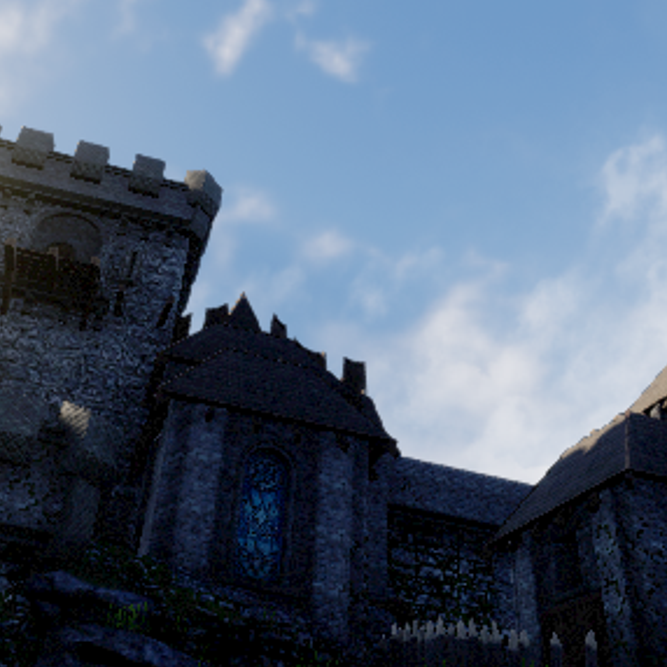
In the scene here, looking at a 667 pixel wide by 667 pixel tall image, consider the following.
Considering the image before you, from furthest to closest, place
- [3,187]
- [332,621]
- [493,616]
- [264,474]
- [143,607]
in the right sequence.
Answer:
1. [493,616]
2. [3,187]
3. [264,474]
4. [332,621]
5. [143,607]

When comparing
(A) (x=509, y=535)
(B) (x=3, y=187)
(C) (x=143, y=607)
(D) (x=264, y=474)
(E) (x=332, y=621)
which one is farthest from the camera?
(B) (x=3, y=187)

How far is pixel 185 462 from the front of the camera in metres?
20.1

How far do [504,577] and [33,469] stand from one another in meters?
24.9

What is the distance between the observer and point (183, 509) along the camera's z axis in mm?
19346

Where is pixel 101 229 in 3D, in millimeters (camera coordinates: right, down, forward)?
(-9901, -4386, 30265)

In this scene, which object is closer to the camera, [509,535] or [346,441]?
[346,441]

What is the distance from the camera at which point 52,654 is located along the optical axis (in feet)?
53.1

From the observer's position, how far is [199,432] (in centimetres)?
2068

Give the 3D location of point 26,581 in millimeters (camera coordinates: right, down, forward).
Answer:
(-7560, 6113, 17165)

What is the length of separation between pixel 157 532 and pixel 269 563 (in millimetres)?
3183

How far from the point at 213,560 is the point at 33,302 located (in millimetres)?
13873

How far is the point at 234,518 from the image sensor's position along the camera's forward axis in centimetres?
1985

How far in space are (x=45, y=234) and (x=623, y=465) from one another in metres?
22.4

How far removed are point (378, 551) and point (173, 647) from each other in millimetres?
12141

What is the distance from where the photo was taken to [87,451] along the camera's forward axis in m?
18.7

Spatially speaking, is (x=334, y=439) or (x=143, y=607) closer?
(x=143, y=607)

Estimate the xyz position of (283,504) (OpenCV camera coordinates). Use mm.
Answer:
(-1562, 4840, 21081)

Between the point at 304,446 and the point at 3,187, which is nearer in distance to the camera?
the point at 304,446

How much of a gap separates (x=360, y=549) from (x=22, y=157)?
21327 mm

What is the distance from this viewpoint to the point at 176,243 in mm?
31339

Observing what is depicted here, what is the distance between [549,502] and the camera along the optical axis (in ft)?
79.8

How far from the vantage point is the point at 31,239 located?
94.4 ft
